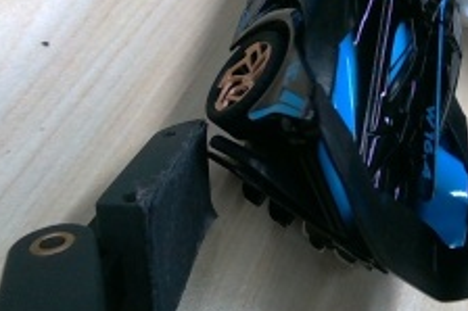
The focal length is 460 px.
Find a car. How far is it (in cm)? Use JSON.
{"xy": [331, 101], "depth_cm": 7.8}
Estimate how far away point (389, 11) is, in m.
0.089
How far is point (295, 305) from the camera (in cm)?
10.8
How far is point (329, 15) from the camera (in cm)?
8.5
